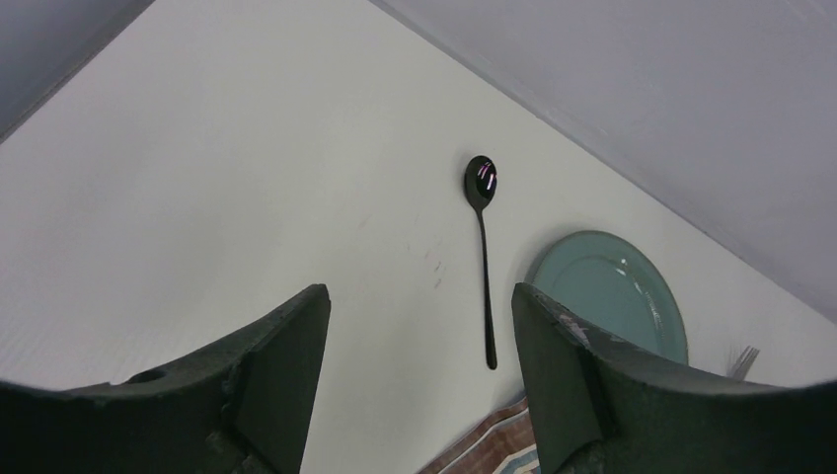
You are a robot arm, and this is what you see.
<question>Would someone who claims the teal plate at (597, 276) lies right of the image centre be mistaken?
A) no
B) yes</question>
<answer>A</answer>
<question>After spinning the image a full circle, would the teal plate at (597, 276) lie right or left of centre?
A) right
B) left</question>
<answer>A</answer>
